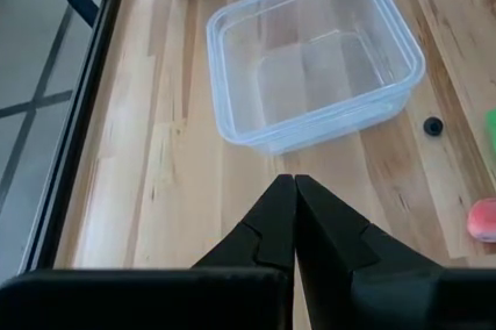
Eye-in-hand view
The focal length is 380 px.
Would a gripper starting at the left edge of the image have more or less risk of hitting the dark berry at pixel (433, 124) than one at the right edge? Less.
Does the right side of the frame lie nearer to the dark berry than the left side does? Yes.
